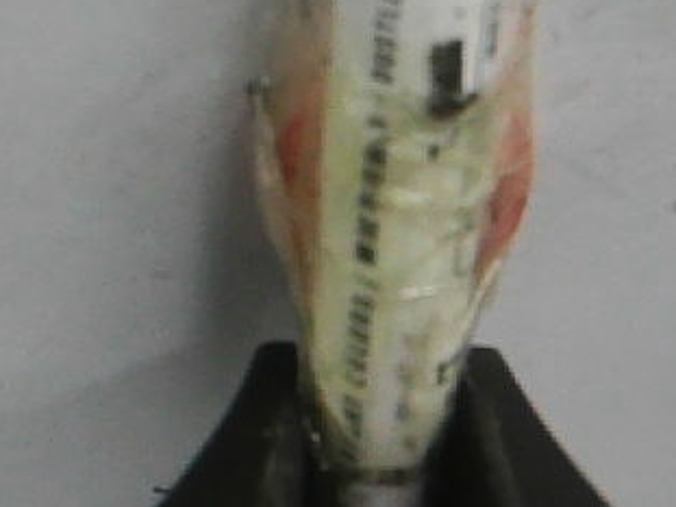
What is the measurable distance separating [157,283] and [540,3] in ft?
0.159

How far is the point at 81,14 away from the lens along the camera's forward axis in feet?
0.306

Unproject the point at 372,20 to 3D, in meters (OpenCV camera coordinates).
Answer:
(0.003, -0.017, 0.077)

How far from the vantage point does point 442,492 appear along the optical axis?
10.1 cm

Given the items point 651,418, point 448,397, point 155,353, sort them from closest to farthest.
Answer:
point 448,397
point 155,353
point 651,418

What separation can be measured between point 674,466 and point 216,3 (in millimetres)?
92

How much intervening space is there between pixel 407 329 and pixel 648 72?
0.040 m

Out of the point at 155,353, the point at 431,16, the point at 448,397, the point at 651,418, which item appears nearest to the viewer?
the point at 431,16

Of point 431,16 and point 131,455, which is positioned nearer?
point 431,16

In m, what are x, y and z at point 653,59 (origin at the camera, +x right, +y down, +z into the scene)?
(0.032, -0.019, 0.106)

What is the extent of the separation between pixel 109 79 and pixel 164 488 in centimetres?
5.5

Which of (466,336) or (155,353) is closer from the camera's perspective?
(466,336)

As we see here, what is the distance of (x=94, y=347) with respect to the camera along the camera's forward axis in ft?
0.383

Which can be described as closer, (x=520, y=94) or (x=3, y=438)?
(x=520, y=94)

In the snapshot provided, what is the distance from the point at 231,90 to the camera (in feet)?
0.328

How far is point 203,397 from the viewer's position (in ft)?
0.409

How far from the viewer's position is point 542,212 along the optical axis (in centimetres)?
11.6

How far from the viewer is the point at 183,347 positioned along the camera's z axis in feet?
0.391

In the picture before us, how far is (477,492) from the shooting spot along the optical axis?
90 millimetres

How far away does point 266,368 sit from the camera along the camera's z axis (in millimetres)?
108

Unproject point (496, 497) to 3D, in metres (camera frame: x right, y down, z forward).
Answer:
(0.012, 0.019, 0.086)

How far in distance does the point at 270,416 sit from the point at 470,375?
0.021 meters

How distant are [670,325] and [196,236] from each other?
59mm
